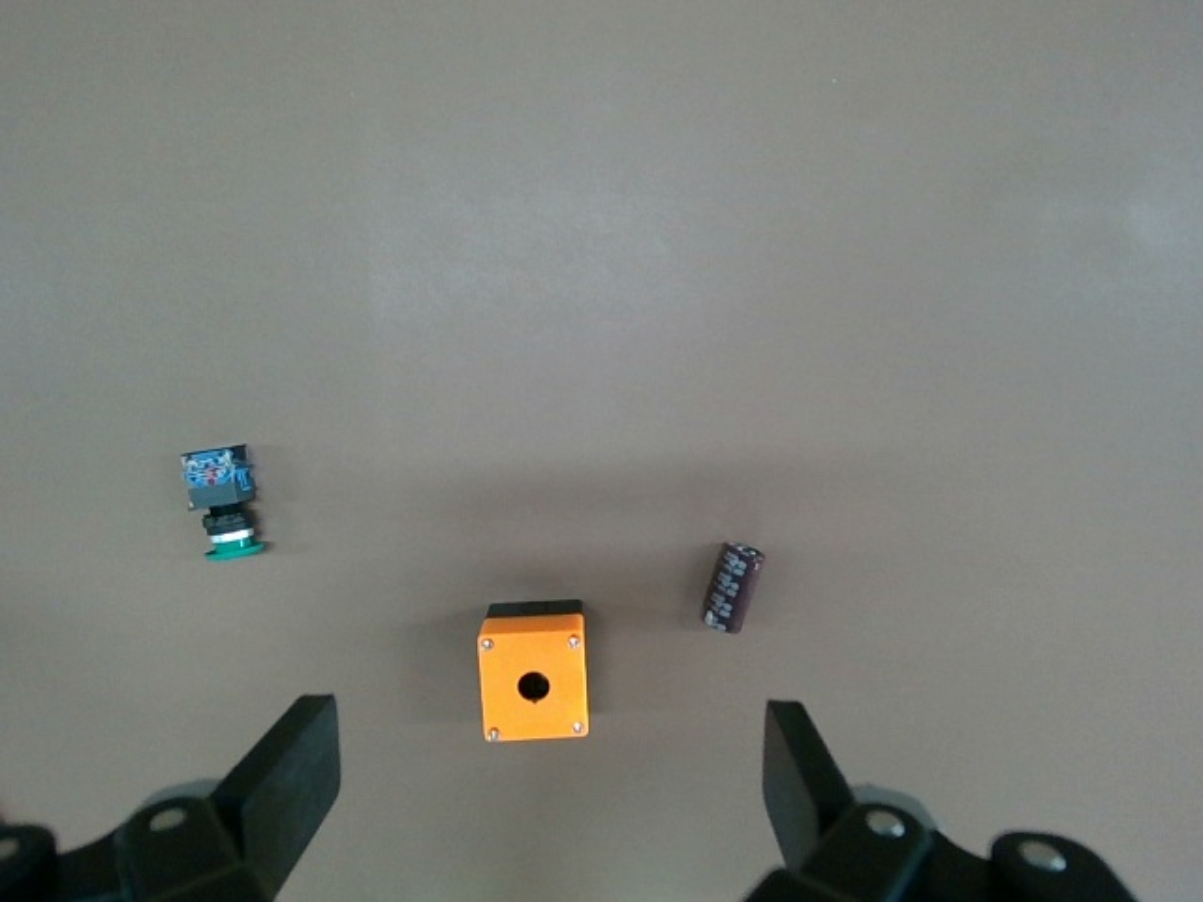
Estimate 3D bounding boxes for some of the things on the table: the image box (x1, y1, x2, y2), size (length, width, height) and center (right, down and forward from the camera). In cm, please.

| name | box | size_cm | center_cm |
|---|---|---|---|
| yellow control box | [477, 601, 588, 742] | [8.2, 7.1, 6.2] | [-4.8, 15.5, 52.7] |
| black cylindrical capacitor | [703, 543, 765, 633] | [6.4, 2.9, 2.7] | [9.6, 10.0, 54.2] |

